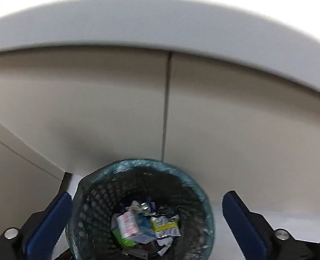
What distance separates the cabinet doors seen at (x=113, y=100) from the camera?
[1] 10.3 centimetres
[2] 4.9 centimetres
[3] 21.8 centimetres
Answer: 3
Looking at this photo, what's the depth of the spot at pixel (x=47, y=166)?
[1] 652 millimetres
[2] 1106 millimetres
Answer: 1
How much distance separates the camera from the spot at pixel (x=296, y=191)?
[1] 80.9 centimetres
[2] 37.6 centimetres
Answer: 2
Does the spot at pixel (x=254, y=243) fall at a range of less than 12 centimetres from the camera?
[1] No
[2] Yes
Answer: 2
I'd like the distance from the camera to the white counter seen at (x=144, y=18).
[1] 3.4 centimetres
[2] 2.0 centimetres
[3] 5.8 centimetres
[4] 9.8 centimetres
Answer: 4
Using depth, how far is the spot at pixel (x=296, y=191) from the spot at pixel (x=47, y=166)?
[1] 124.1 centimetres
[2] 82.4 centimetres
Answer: 2
